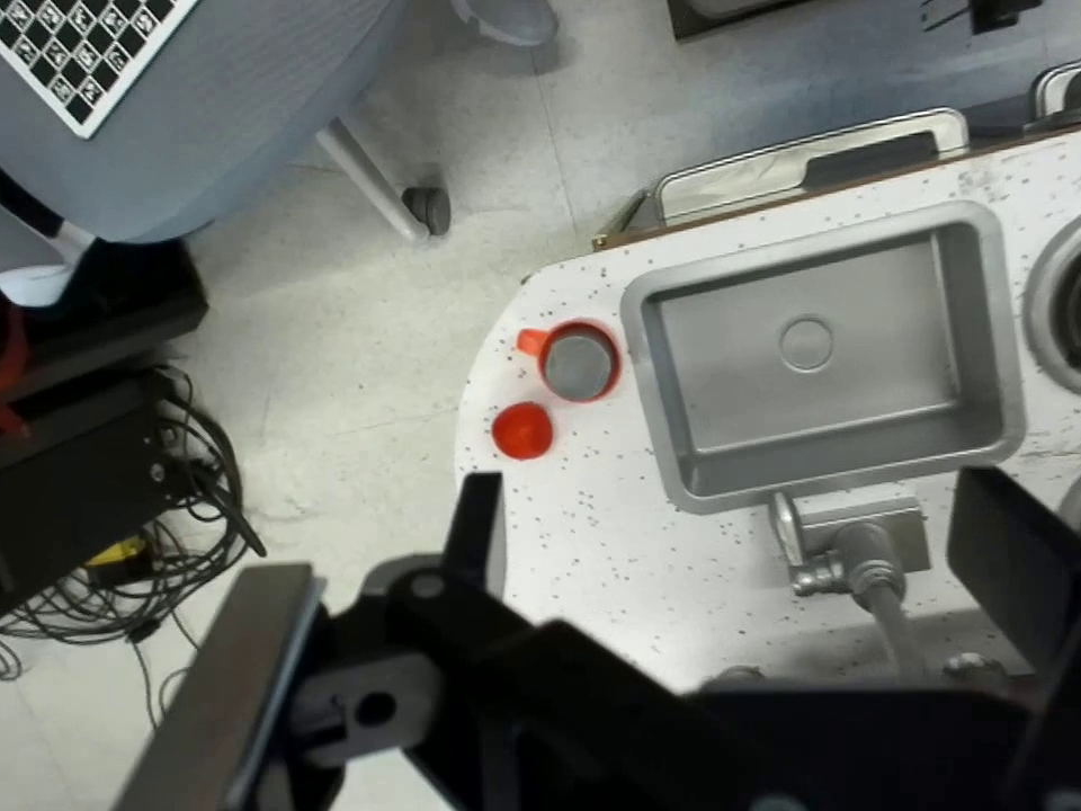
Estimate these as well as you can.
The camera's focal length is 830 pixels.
The red toy measures 43 mm across.
The estimated depth of the counter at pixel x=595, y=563 from the camera is 650 mm.
